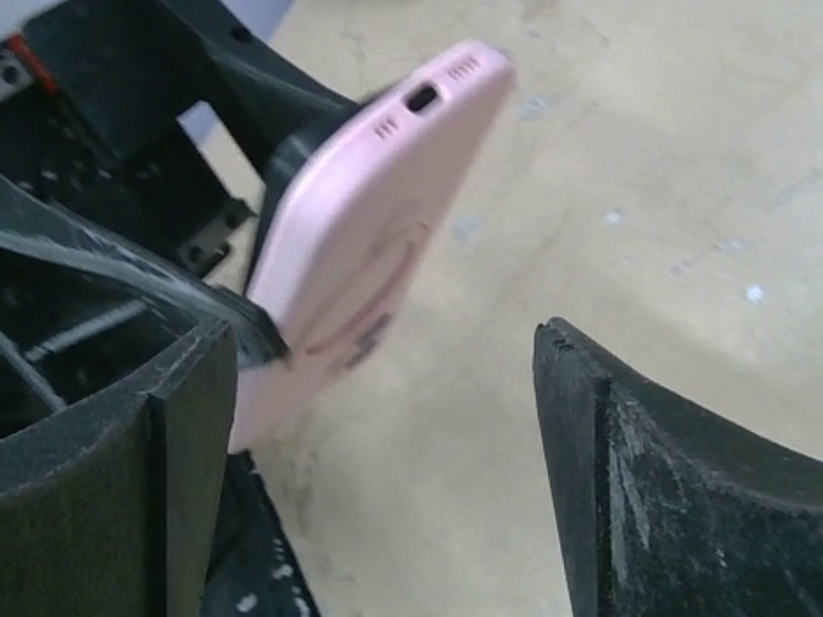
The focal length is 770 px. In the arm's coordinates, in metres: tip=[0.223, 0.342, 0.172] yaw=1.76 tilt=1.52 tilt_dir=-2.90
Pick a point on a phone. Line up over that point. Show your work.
Phone: at (355, 215)
Going straight down, the gripper lands at: (744, 503)
Offset right in the picture ≈ 0.000 m
Offset up in the picture ≈ 0.025 m
Picture right, in the arm's axes = (cos(yaw), sin(yaw)) = (cos(1.76), sin(1.76)) = (-0.188, 0.982)
Picture up, in the arm's axes = (-sin(yaw), cos(yaw)) = (-0.982, -0.188)
Move = offset right × picture right + offset up × picture up = 0.000 × (-0.188, 0.982) + 0.025 × (-0.982, -0.188) = (-0.025, -0.005) m
Target = tip + move = (0.223, 0.342) + (-0.025, -0.005) = (0.198, 0.337) m
Distance to move = √((-0.025)² + (-0.005)²) = 0.025 m
Lined up before moving (within 0.02 m)? 0.025 ≥ 0.02, so no
